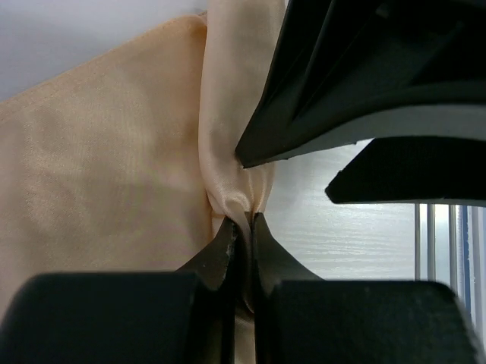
- sideways alignment to the beige cloth at (117, 149): Left 0.060 meters.
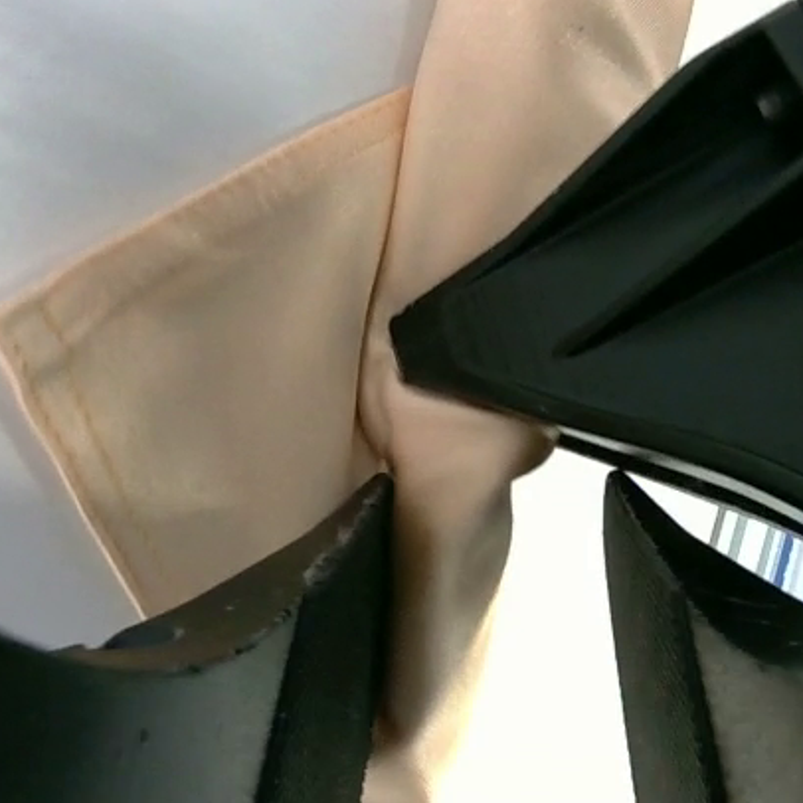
- sideways alignment to the beige cloth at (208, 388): Left 0.044 meters.
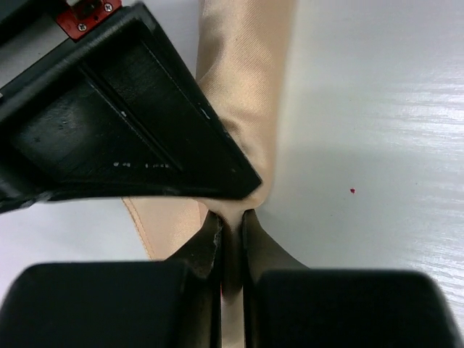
- sideways alignment to the beige cloth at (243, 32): Right 0.006 meters.
